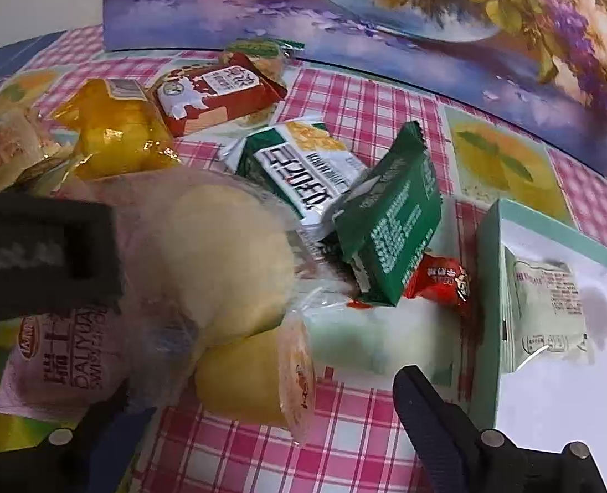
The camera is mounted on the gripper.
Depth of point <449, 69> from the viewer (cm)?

26.1

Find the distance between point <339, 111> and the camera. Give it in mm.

241

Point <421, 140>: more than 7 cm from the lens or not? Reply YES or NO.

YES

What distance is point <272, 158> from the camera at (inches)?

6.4

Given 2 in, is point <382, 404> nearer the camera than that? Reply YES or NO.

NO

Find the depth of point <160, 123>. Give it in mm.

183

